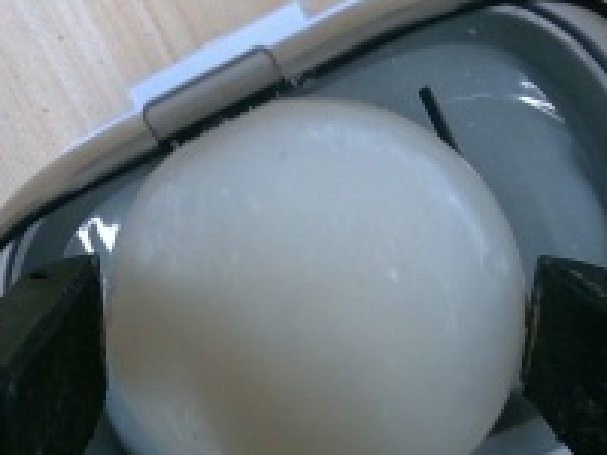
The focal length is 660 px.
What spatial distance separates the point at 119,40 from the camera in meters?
0.163

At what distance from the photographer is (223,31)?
162 mm

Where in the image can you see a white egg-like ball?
(308, 304)

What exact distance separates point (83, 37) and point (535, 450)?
0.137m

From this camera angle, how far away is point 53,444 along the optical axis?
2.89 inches

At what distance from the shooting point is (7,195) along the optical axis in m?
0.168

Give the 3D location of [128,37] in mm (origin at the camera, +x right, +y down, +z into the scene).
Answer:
(-43, -47, 163)

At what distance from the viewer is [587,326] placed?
0.085m

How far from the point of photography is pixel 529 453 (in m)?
0.116

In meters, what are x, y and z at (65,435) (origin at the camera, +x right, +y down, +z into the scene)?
(-0.029, 0.025, 0.077)

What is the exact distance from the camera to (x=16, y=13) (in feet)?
0.533

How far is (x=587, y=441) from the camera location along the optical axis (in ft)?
0.277
